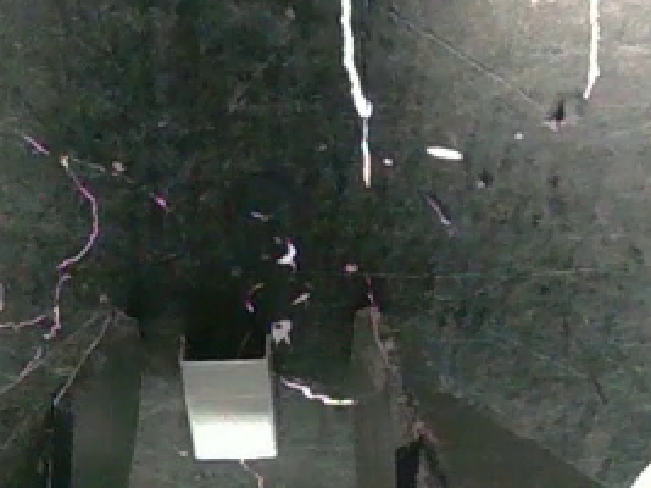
how much behind the point at (498, 47) is the point at (15, 330)
(in centimetres) -> 2.5
camera to the point at (513, 176) distance pls
(in centimetres) -> 13.8
Let me know the depth of the point at (615, 325). (in centimetres) -> 15.2
Depth estimate for the point at (142, 303), please. (in centimetres) -> 15.0
Guess how far the point at (323, 137) is from the lens. (in centimetres) -> 13.5
